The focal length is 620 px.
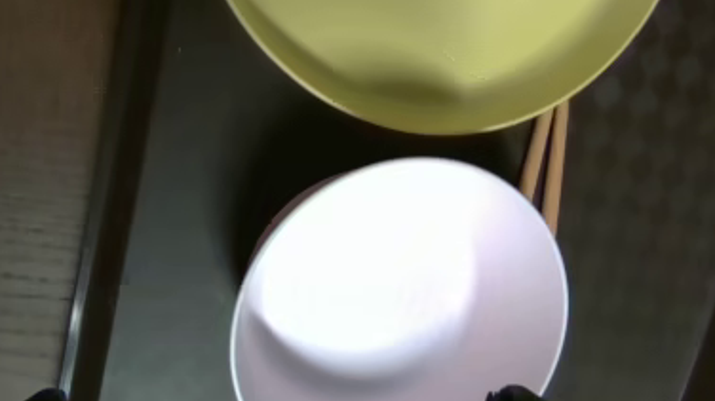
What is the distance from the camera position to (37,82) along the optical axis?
0.655 ft

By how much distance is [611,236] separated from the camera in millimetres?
289

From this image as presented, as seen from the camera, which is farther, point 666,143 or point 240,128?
point 666,143

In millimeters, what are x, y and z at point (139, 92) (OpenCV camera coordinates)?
(-77, -38, 211)

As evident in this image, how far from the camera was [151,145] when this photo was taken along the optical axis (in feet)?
0.707

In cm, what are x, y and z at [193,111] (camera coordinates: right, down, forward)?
(-6.0, -3.2, 21.8)

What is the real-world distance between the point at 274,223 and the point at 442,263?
8.4 cm

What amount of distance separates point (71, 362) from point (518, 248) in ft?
0.568

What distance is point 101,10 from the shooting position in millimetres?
202

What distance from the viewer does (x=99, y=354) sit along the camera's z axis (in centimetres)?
22.5

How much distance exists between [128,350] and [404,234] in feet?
0.383

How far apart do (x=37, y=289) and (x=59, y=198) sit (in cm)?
3.6

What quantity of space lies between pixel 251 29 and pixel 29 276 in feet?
0.393

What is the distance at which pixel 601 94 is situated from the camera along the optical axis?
27.2 centimetres

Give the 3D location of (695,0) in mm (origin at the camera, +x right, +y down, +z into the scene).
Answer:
(139, -83, 277)

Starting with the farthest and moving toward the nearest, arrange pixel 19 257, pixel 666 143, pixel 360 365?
pixel 666 143 → pixel 360 365 → pixel 19 257

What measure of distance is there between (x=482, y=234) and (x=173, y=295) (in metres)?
0.121

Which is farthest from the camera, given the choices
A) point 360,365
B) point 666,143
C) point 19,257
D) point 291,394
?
point 666,143

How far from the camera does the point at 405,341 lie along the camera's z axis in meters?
0.263

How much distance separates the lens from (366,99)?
0.225m

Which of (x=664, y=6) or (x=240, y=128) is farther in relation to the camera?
(x=664, y=6)

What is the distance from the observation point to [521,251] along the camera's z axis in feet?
0.772
